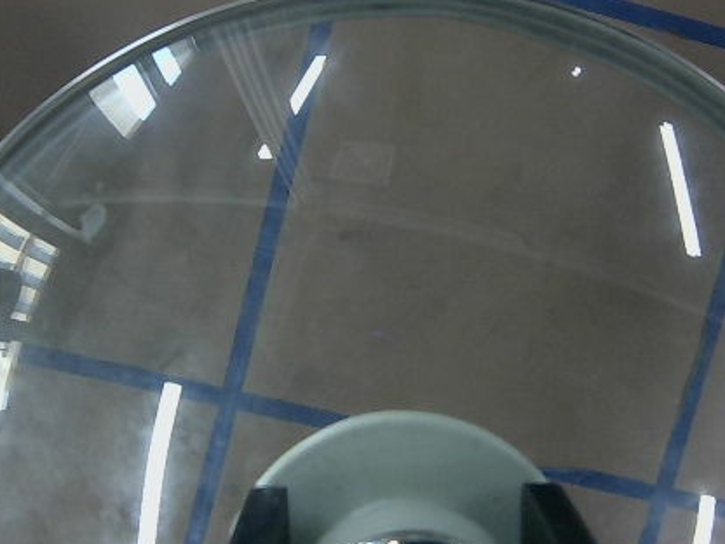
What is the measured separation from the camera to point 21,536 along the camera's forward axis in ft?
0.696

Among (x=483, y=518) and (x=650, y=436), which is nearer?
(x=483, y=518)

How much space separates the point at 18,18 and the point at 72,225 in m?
0.221

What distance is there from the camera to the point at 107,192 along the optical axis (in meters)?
0.203

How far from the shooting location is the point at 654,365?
1.307 feet

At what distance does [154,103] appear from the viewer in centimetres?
19.5

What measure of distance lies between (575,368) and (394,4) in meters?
0.245

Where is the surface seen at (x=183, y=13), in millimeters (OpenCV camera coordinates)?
(-86, -124, 378)

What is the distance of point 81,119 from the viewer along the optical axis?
0.618ft

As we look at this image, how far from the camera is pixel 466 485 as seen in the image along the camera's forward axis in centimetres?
14.9

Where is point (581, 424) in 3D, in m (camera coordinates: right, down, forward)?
(0.113, 0.079, 0.425)

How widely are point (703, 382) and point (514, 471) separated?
0.280 m

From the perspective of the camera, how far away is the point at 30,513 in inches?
8.45

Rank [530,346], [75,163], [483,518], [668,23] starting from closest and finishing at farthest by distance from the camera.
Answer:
[483,518], [75,163], [530,346], [668,23]

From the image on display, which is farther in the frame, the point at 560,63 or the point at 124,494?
the point at 124,494

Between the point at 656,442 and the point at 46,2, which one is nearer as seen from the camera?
the point at 46,2

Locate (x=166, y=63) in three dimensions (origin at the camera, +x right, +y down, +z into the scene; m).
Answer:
(-0.047, -0.050, 0.191)

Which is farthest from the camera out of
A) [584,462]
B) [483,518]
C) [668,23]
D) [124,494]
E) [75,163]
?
[584,462]

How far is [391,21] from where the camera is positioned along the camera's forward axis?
19.5 centimetres

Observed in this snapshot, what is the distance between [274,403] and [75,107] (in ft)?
0.617

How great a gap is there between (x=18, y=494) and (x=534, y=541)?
0.138 m

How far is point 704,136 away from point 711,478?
267 mm

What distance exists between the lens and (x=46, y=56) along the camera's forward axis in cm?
37.6
